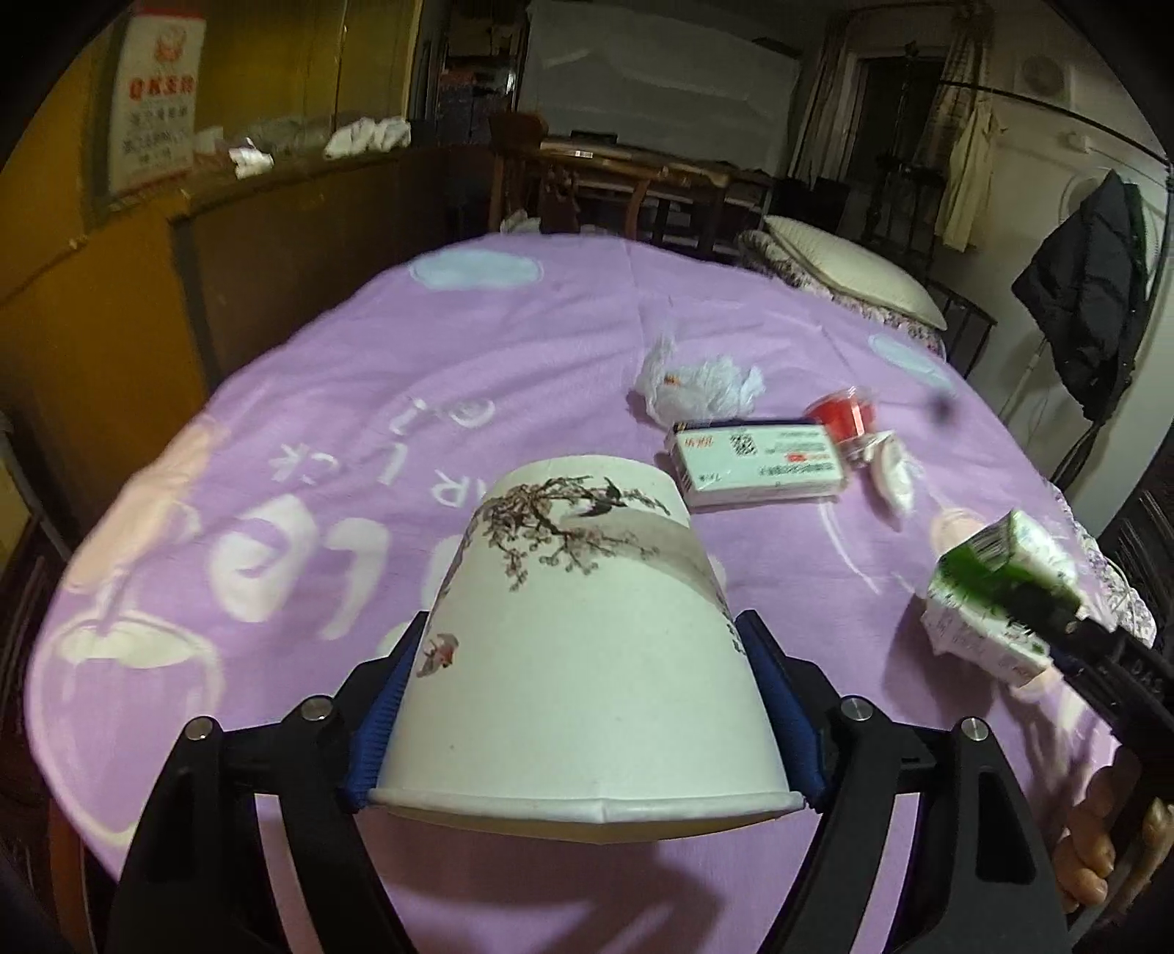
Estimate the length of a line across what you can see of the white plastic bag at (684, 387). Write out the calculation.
True span ≈ 7.7 cm
Edges: (640, 373), (752, 410)
Span in the image = √((752 − 640)² + (410 − 373)²) = 118 px
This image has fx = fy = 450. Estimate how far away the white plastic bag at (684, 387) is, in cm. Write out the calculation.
Distance = focal length × true span ÷ span in the image = 450 × 7.7 ÷ 118 = 29.4 cm
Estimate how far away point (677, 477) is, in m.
0.24
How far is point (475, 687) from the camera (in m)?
0.07
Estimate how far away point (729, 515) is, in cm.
23.0
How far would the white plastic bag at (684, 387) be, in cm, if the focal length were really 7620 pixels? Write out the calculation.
Distance = focal length × true span ÷ span in the image = 7620 × 7.7 ÷ 118 = 497.2 cm
